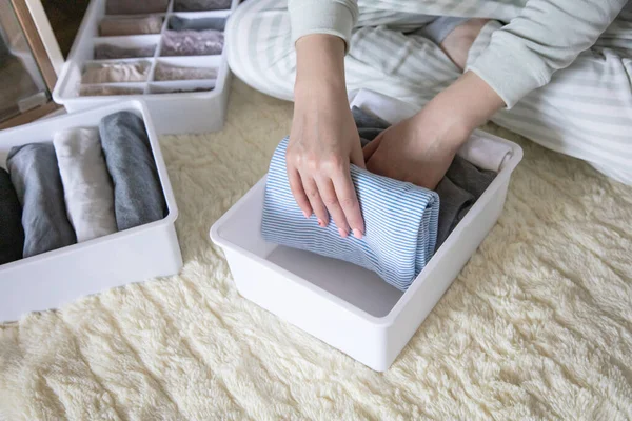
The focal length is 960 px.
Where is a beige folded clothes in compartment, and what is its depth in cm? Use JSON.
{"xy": [116, 73], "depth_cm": 148.9}
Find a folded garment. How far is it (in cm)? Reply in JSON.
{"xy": [381, 216], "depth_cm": 106.6}
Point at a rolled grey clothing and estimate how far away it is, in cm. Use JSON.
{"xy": [449, 186], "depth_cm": 114.2}
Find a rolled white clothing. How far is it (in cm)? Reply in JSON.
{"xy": [403, 111], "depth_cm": 123.9}
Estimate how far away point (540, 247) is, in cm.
123.9
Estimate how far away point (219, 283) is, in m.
1.227
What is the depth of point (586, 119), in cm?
123.2
